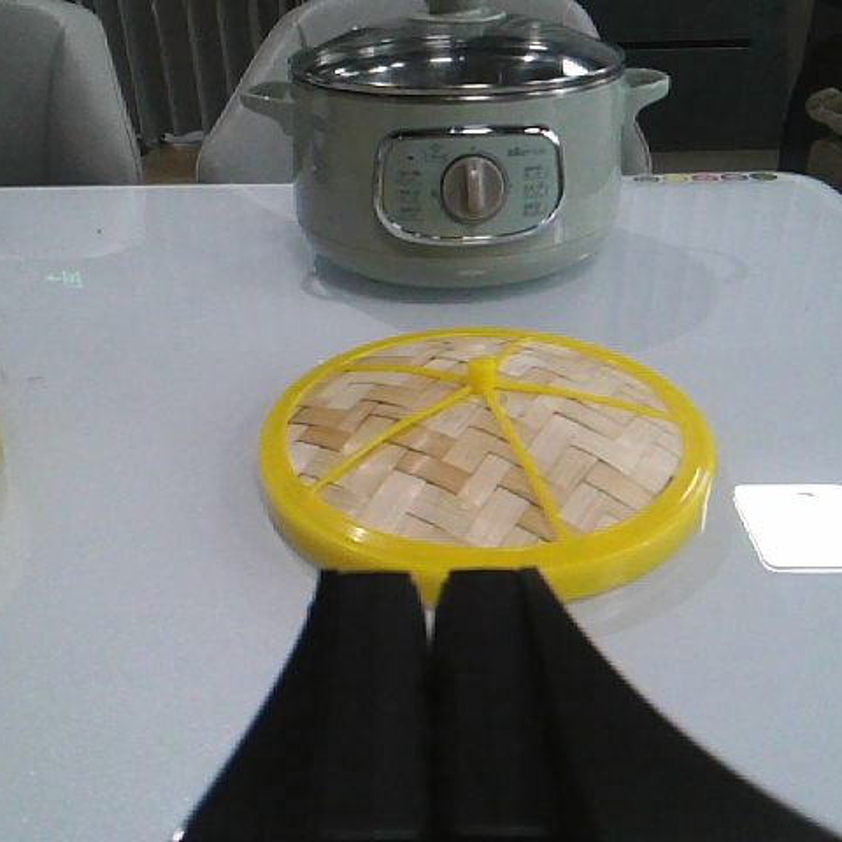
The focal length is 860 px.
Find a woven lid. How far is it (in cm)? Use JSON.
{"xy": [432, 455], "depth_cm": 38.8}
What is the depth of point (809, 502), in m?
0.407
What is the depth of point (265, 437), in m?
0.430
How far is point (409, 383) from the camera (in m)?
0.437
